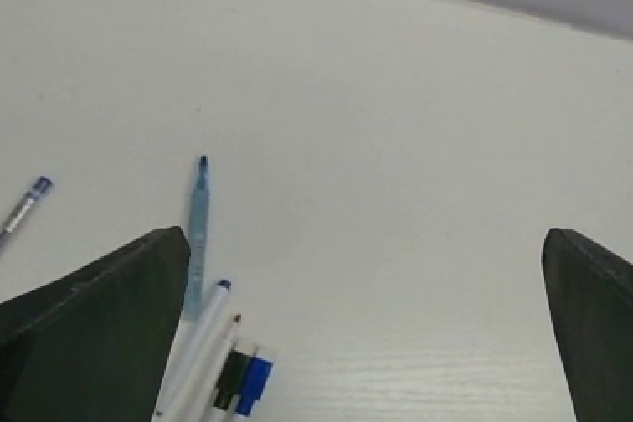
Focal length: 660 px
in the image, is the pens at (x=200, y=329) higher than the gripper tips No.
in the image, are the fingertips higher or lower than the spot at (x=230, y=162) The fingertips are lower in the image.
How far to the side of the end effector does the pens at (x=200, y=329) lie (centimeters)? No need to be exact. Something like 11 cm left.
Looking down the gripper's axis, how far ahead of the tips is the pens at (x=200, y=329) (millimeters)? 89 mm or so.
